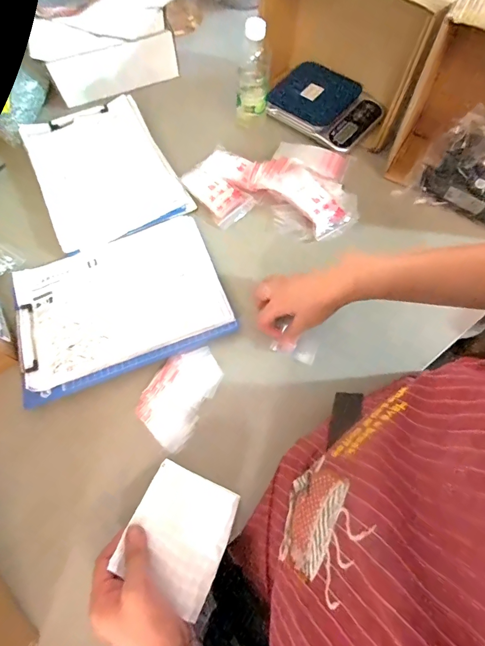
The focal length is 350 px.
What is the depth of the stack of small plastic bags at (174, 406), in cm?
46.8
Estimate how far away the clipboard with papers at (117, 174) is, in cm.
62.6
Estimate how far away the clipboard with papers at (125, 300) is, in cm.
52.2
